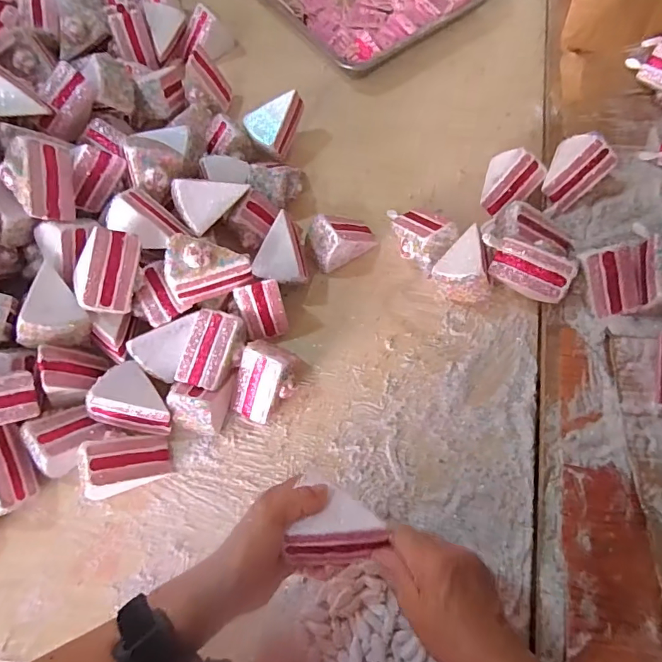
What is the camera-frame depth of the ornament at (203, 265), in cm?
50.9
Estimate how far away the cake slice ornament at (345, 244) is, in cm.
59.6
